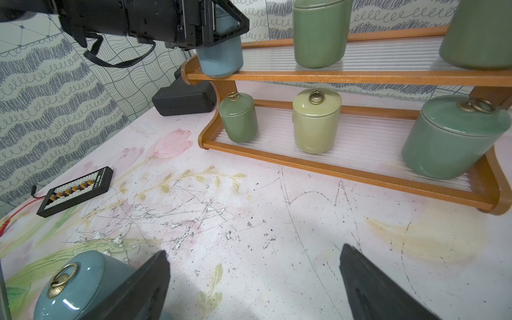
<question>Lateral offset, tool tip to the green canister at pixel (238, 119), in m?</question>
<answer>Approximately 0.032 metres left.</answer>
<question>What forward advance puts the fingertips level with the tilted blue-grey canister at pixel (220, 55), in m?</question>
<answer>About 0.260 metres, forward only.</answer>
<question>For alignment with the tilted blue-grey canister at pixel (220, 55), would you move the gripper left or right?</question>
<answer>Left.</answer>
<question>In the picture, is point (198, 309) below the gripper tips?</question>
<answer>Yes.</answer>
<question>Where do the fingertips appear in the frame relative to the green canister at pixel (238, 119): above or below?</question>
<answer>In the frame, the fingertips are below the green canister at pixel (238, 119).</answer>
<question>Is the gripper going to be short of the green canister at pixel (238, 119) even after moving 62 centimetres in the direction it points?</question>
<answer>no</answer>
